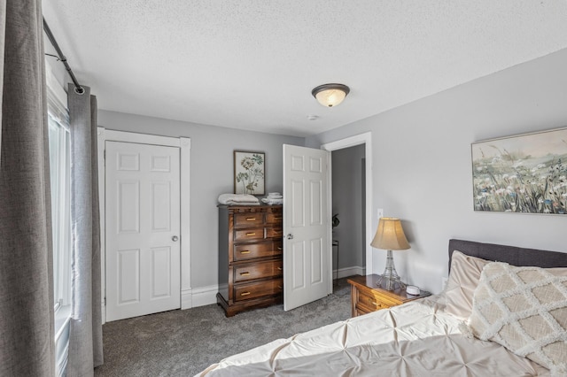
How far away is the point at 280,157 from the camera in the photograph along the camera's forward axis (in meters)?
4.25

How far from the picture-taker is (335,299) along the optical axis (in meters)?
3.76

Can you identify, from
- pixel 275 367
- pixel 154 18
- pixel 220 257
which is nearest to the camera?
pixel 275 367

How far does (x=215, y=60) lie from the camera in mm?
1981

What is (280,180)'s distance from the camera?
4234 millimetres

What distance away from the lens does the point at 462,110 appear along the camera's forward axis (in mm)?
2385

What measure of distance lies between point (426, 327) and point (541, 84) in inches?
72.2

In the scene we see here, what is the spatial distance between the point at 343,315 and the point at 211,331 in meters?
1.49

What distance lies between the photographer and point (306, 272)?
3.67 m

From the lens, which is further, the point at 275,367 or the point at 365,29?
the point at 365,29

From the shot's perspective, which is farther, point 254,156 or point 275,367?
point 254,156

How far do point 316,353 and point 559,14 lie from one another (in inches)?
87.1

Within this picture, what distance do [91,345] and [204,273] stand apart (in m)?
1.59

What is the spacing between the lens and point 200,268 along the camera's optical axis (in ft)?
11.9

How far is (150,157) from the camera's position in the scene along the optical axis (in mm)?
3334

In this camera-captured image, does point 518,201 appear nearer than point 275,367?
No

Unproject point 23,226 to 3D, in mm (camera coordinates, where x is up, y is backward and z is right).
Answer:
(-81, -583, -544)

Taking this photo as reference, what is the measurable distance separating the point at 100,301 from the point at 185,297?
128 centimetres

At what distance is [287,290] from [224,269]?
0.84m

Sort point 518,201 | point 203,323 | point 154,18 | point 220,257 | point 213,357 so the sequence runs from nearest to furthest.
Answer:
1. point 154,18
2. point 518,201
3. point 213,357
4. point 203,323
5. point 220,257

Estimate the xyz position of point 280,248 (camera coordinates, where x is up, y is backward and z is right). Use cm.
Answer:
(-78, -366, -4)

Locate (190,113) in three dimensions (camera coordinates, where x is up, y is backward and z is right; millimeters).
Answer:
(869, -3236, -1085)

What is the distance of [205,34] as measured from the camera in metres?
1.66
